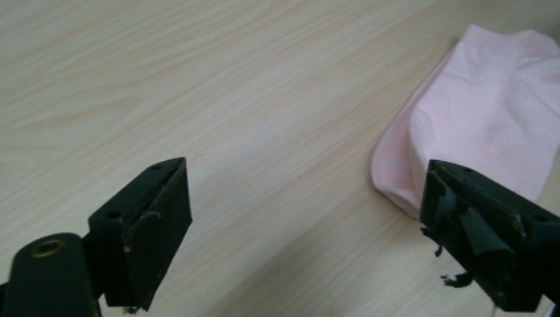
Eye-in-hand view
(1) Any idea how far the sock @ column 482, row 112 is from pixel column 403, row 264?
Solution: 116 mm
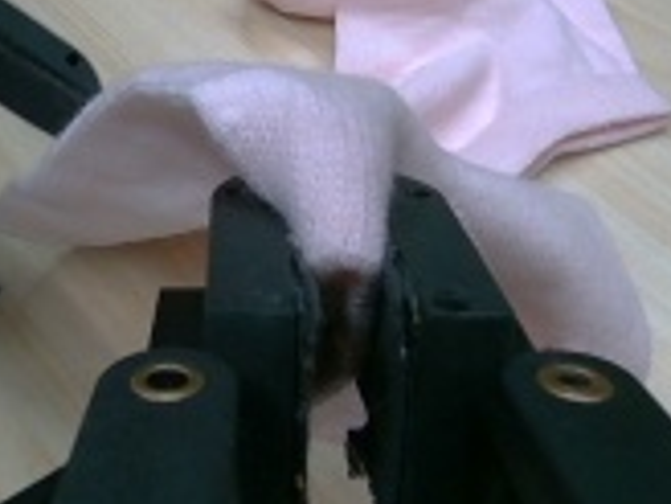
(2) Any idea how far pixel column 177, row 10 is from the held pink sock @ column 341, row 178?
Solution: 191 mm
